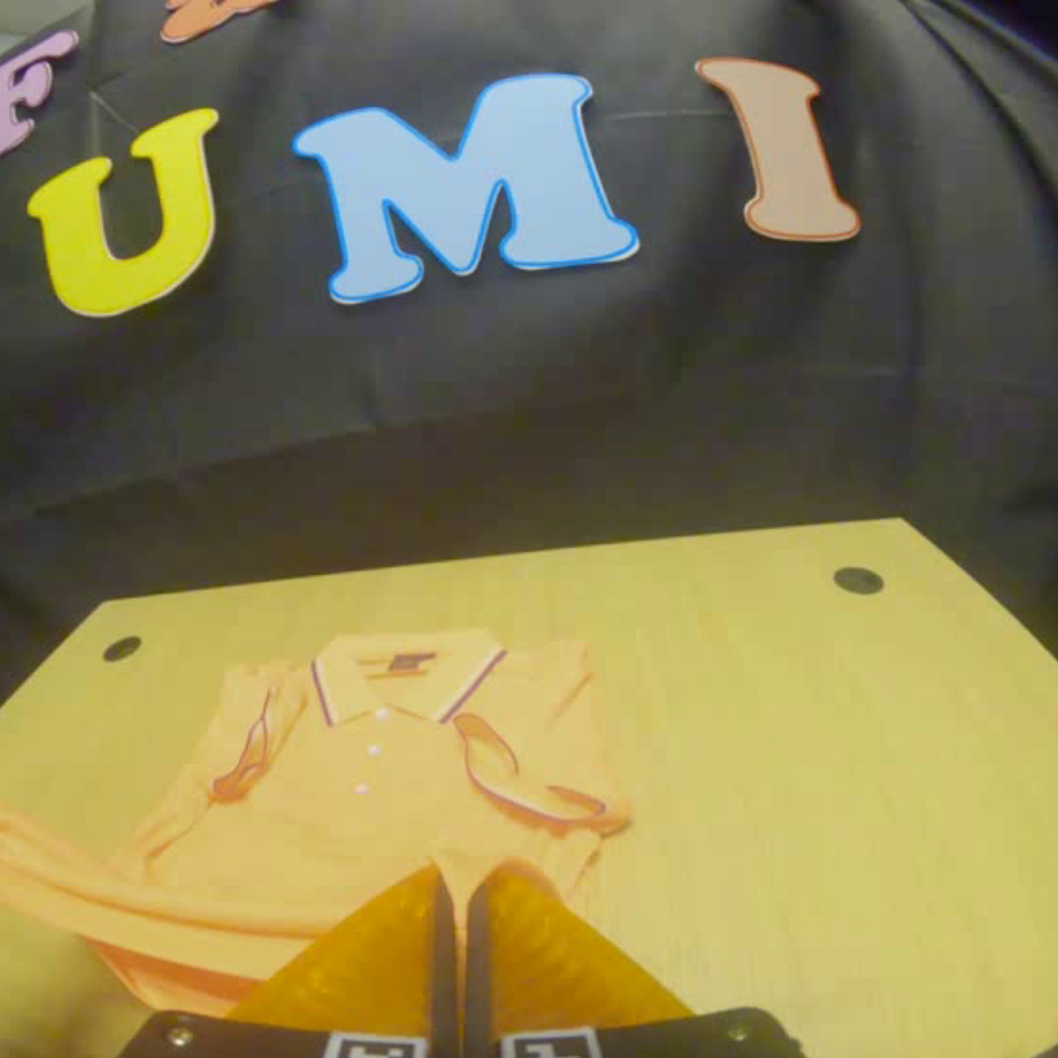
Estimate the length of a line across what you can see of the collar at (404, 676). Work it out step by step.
Physical span ≈ 15.2 cm
Edges: (316, 680), (488, 674)
Apparent span = √((488 - 316)² + (680 - 674)²) = 172 px
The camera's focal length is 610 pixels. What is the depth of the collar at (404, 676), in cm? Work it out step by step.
Distance from the camera = focal length × physical span / apparent span = 610 × 15.2 / 172 = 53.9 cm
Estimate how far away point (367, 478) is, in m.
0.71
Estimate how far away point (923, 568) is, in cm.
51.3
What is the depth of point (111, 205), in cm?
52.7
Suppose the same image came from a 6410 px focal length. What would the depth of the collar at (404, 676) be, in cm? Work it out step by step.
Distance from the camera = focal length × physical span / apparent span = 6410 × 15.2 / 172 = 566.5 cm
